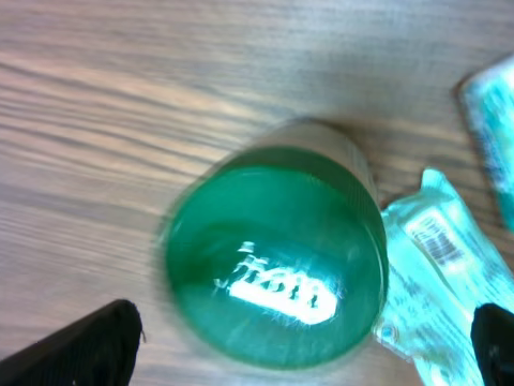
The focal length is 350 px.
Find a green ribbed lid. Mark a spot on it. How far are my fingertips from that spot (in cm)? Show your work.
Where the fingertips would meet: pixel (307, 318), depth ≈ 9.5 cm
Green ribbed lid: pixel (276, 261), depth ≈ 9.3 cm
Forward = object depth − fingertip depth = 9.3 − 9.5 = -0.2 cm
Right of the fingertips ≈ -0.8 cm
Down from the fingertips ≈ -1.6 cm
Distance = √(forward² + right² + down²) = √((-0.2)² + (-0.8)² + (-1.6)²) = 1.8 cm
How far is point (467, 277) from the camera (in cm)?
15.2
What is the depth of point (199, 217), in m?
0.09
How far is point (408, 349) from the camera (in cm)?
16.4
